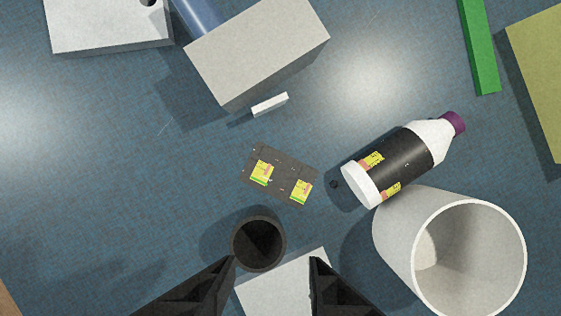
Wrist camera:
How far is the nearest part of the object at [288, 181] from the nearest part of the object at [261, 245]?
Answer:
About 13 mm
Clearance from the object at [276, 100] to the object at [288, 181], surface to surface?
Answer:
About 28 mm
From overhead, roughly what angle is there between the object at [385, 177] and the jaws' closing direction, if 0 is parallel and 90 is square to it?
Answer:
About 33°
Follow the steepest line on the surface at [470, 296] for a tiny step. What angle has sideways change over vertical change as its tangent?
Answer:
About 1°
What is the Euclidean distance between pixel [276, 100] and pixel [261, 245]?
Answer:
About 167 mm
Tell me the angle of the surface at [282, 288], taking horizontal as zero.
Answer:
About 0°
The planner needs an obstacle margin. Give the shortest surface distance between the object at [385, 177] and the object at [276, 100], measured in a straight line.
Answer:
About 99 mm
